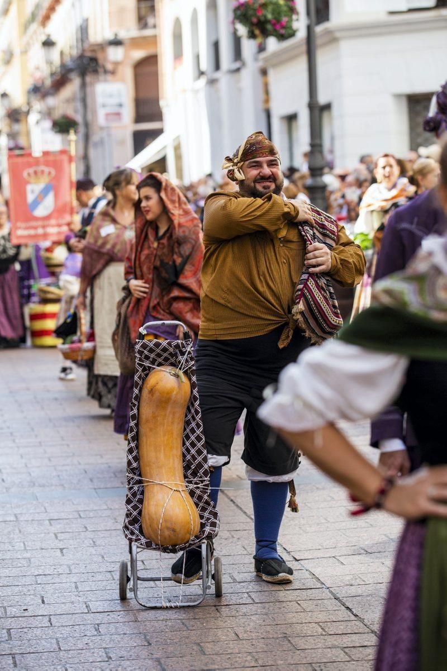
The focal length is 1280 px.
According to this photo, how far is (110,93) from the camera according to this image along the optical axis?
29469mm

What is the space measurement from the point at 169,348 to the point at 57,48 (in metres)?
66.8

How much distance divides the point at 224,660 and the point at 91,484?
347cm

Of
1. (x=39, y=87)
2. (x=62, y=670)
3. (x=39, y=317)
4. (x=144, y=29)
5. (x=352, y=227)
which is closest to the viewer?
(x=62, y=670)

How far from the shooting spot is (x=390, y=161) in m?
11.4

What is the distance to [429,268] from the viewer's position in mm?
2457

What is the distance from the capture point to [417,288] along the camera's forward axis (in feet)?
8.05

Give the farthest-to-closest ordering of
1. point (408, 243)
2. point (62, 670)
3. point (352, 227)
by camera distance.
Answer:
1. point (352, 227)
2. point (62, 670)
3. point (408, 243)

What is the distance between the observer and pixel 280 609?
5102 millimetres

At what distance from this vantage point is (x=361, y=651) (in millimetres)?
4555

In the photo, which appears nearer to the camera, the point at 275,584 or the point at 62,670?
the point at 62,670

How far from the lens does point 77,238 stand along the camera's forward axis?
11664 mm

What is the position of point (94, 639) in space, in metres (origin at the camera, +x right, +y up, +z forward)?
(-0.48, -1.13, 4.77)

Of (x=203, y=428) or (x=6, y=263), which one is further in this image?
(x=6, y=263)

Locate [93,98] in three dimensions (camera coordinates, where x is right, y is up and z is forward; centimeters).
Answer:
(-573, 1046, 5659)

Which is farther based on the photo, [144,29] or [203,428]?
[144,29]

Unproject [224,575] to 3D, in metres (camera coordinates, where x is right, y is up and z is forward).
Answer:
(0.00, -1.06, 5.67)

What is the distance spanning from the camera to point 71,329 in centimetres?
1186

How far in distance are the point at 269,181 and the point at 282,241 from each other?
272 millimetres

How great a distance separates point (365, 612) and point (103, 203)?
7.58 metres

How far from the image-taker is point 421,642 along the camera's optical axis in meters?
2.53

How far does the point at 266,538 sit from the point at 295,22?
20.6 metres

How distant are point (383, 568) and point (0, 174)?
51.3m
